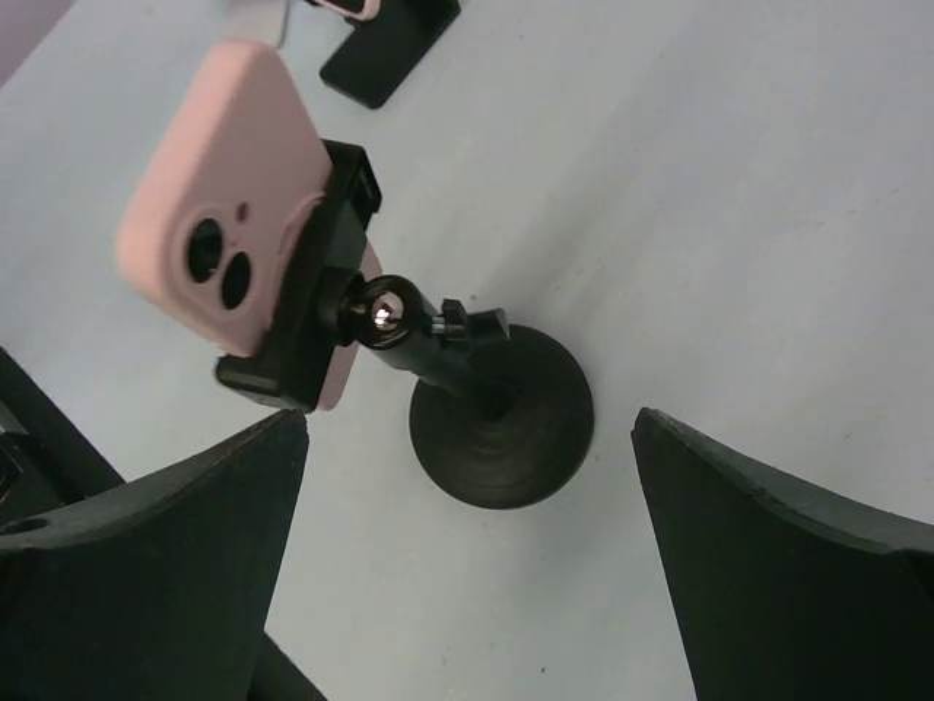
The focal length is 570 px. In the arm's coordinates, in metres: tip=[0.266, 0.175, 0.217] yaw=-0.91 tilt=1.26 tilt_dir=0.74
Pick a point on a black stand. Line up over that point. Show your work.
Black stand: at (501, 416)
Where the gripper would land: (558, 503)
Error right in the image ≈ -0.029 m
Error up in the image ≈ 0.049 m
Image right, in the arm's axes = (cos(yaw), sin(yaw)) = (cos(-0.91), sin(-0.91)) = (0.614, -0.790)
Image up, in the arm's axes = (-sin(yaw), cos(yaw)) = (0.790, 0.614)
Move = error right * image right + error up * image up = -0.029 * (0.614, -0.790) + 0.049 * (0.790, 0.614) = (0.021, 0.053) m
Target = tip + move = (0.266, 0.175) + (0.021, 0.053) = (0.287, 0.228) m
Distance to move = sqrt(0.021^2 + 0.053^2) = 0.057 m
Lined up before the move (within 0.02 m)? 0.057 >= 0.02, so no
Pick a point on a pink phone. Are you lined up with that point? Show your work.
Pink phone: at (235, 178)
Where the gripper would land: (558, 503)
Error right in the image ≈ -0.053 m
Error up in the image ≈ 0.058 m
Image right, in the arm's axes = (cos(yaw), sin(yaw)) = (cos(-0.91), sin(-0.91)) = (0.614, -0.790)
Image up, in the arm's axes = (-sin(yaw), cos(yaw)) = (0.790, 0.614)
Move = error right * image right + error up * image up = -0.053 * (0.614, -0.790) + 0.058 * (0.790, 0.614) = (0.013, 0.077) m
Target = tip + move = (0.266, 0.175) + (0.013, 0.077) = (0.279, 0.252) m
Distance to move = sqrt(0.013^2 + 0.077^2) = 0.078 m
Lined up (within 0.02 m)? 0.078 >= 0.02, so no
